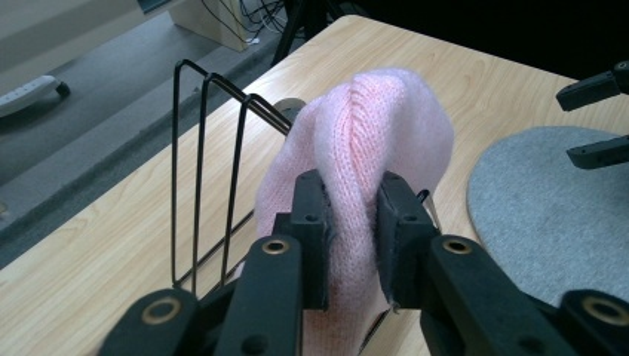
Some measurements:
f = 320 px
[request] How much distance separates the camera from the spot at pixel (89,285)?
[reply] 29.5 centimetres
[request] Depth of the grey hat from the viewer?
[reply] There isn't a grey hat in this view.
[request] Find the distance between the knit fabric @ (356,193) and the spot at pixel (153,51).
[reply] 188.3 centimetres
